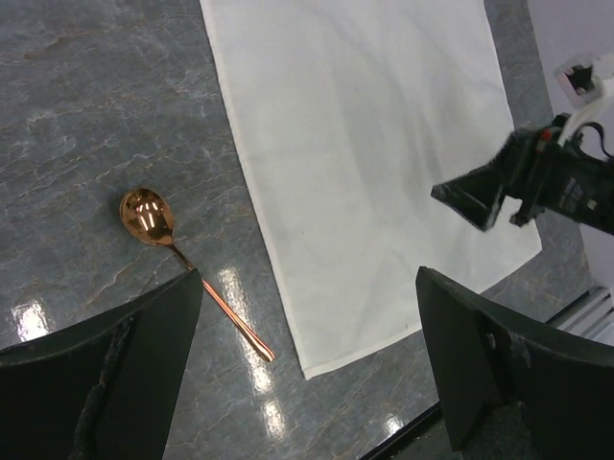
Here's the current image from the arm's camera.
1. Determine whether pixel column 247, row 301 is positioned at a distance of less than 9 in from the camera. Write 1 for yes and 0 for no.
0
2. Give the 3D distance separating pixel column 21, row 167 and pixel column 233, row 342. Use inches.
My estimate is 9.1 in.
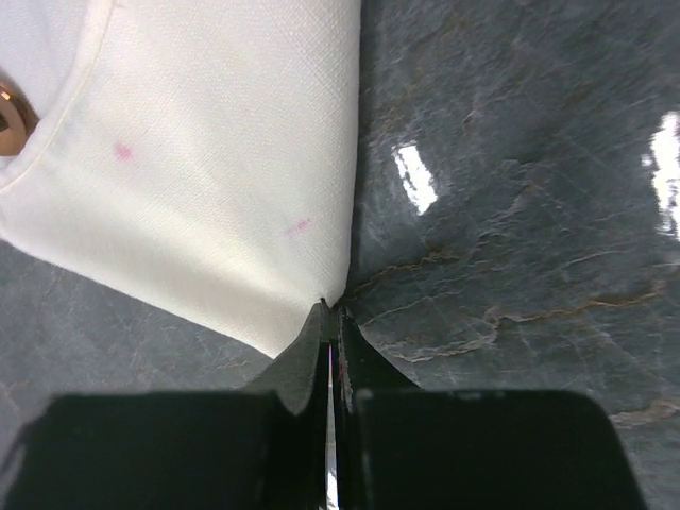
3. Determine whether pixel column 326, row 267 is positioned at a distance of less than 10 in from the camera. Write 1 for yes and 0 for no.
1
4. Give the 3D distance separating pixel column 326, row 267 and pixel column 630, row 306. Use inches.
My estimate is 3.5 in.
